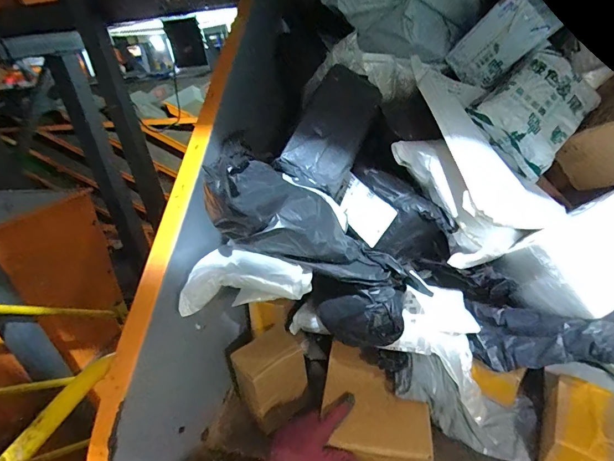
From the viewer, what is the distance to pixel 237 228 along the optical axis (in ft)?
1.532

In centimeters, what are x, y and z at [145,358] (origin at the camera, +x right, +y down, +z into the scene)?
(-22.3, 17.6, 51.0)

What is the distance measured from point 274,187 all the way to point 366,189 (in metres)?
0.194

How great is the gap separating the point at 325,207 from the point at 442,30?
443 millimetres

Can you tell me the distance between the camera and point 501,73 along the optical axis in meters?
0.664

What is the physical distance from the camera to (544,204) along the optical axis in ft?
1.948

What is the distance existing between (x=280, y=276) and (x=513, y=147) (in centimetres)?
47.7

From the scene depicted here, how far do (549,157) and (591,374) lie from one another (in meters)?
0.384

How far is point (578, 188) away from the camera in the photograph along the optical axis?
669mm

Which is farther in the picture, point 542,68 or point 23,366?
point 23,366

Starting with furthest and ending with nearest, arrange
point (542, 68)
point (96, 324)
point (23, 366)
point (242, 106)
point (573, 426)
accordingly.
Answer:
point (96, 324), point (23, 366), point (242, 106), point (542, 68), point (573, 426)

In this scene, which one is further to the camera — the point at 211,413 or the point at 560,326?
the point at 211,413

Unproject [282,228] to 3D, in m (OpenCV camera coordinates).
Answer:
(-0.032, -0.003, 0.482)

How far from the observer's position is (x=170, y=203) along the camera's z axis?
550 millimetres

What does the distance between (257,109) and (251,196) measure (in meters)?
0.647

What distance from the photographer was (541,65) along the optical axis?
23.77 inches

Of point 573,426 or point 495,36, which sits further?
point 495,36

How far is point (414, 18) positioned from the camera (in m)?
0.662

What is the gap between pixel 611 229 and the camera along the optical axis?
1.820ft

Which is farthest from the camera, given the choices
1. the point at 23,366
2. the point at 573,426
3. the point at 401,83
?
the point at 23,366

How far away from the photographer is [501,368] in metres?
0.587

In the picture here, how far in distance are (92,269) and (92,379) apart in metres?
1.273

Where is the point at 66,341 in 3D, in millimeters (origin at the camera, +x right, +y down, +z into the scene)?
(-983, 452, 1512)
